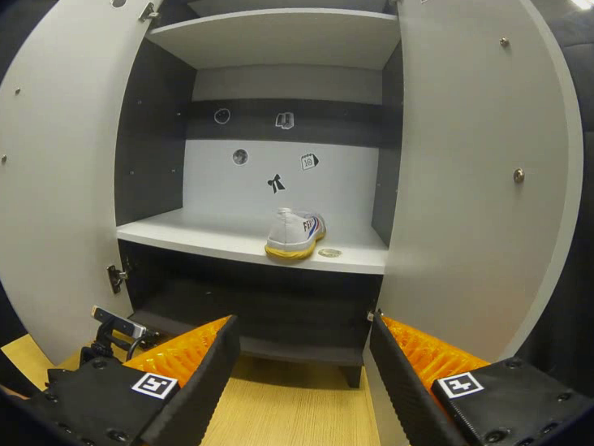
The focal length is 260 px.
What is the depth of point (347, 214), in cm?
62.1
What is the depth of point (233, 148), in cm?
60.3
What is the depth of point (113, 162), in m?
0.35
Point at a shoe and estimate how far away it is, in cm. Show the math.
Pixel: (299, 227)
Edges: (270, 228), (317, 240)
Apparent span = √((317 − 270)² + (240 − 228)²) = 49 px
True span ≈ 6.9 cm
Distance from the camera = focal length × true span / apparent span = 260 × 6.9 / 49 = 36.6 cm
